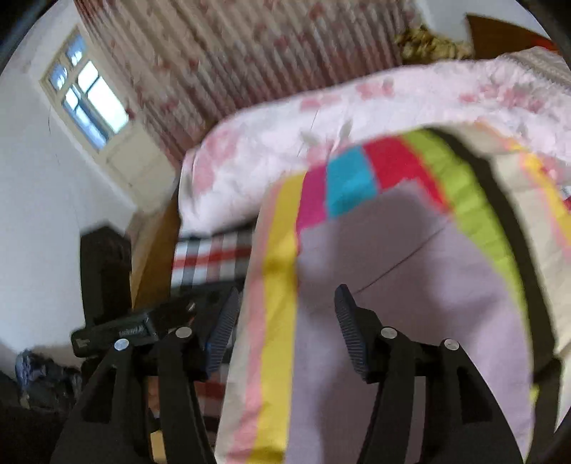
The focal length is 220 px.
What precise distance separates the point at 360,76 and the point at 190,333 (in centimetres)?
181.3

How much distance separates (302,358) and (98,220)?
2678mm

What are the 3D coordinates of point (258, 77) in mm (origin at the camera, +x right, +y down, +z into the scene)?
(-195, -1151, 1291)

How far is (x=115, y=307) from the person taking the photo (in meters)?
0.142

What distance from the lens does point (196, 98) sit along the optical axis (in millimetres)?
1346

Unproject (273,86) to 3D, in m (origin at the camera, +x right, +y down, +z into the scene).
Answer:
(-0.082, -1.097, 1.346)

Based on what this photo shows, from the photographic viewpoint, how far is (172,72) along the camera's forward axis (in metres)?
1.136

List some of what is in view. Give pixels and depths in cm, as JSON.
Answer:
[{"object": "pants", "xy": [393, 293], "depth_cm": 17.5}]

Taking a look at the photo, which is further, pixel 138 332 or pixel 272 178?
pixel 272 178

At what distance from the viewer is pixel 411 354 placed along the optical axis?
2.40 inches

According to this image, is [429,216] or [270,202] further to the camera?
[270,202]

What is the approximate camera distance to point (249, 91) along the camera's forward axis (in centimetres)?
136.7

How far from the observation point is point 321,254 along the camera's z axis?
23.9cm

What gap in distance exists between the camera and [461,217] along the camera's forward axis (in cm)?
17.0

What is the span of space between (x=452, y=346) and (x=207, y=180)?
2.166 feet

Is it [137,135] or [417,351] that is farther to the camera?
[137,135]

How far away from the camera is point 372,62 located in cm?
116.5

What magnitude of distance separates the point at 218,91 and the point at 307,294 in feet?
5.539
